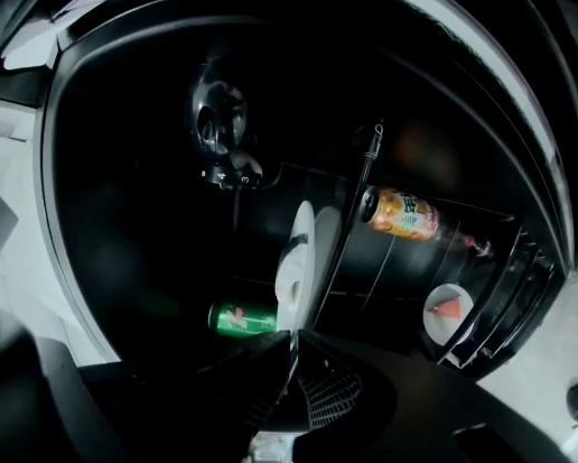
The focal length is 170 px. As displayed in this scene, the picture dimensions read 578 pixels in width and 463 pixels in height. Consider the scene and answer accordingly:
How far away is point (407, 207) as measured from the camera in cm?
19.0

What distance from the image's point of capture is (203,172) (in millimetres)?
93

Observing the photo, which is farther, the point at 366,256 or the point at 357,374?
the point at 366,256

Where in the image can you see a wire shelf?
[507, 296]

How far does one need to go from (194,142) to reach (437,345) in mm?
551

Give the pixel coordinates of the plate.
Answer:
[298,258]

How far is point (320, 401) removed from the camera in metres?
0.061

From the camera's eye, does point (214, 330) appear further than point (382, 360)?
Yes

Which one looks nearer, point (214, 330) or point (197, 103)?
point (197, 103)

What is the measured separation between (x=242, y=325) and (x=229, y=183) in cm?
20.8

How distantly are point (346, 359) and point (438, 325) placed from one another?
0.449 meters

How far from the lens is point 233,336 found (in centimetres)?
21.8

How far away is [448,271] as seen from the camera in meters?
0.334

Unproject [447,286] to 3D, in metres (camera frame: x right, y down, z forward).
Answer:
(0.394, 0.126, 0.310)

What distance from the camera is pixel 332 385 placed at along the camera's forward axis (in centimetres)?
5.7

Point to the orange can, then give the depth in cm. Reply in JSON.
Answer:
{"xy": [403, 213], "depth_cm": 19.1}

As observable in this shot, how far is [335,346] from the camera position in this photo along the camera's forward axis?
0.068 metres

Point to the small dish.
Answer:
(447,307)

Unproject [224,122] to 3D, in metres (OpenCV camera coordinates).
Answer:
(-0.029, -0.049, 0.068)

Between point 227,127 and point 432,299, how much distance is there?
0.518 m

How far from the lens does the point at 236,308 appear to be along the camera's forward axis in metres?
0.229

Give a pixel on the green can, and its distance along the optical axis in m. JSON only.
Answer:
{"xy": [242, 318], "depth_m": 0.222}
